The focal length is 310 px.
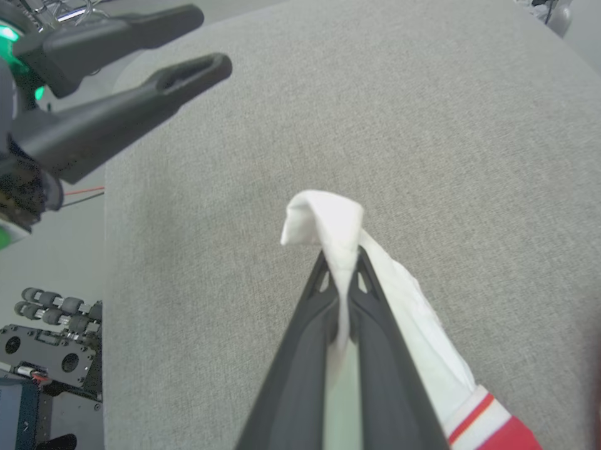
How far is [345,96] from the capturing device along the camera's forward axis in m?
0.278

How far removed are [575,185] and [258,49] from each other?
1.063 feet

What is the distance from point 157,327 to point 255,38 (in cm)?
31.3

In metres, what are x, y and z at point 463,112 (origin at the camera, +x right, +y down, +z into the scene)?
(0.137, -0.095, 0.246)

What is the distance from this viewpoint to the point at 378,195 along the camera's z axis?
22.7cm

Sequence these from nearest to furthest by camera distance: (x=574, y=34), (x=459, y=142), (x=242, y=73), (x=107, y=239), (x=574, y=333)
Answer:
(x=574, y=333)
(x=459, y=142)
(x=107, y=239)
(x=242, y=73)
(x=574, y=34)

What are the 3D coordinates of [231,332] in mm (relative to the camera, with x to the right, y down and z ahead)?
(-46, 73, 214)

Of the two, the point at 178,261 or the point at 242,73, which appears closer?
the point at 178,261

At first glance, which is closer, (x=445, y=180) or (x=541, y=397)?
(x=541, y=397)

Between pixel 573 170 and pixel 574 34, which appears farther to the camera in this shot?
pixel 574 34

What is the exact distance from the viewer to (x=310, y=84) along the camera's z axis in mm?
295

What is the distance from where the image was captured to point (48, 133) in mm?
122

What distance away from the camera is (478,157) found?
0.225 m

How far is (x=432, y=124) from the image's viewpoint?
0.807 ft

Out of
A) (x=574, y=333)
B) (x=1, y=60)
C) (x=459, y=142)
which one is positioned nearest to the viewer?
(x=1, y=60)

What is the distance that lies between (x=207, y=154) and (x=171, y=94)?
6.31 inches

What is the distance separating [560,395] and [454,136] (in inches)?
7.37

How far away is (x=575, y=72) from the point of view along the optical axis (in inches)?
10.10

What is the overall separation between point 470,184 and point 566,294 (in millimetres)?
94

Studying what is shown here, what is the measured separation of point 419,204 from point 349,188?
0.054 metres

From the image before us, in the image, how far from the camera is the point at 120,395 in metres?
0.224

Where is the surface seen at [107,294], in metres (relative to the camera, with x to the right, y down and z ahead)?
(-0.157, 0.056, 0.265)

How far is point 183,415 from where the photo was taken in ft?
0.665
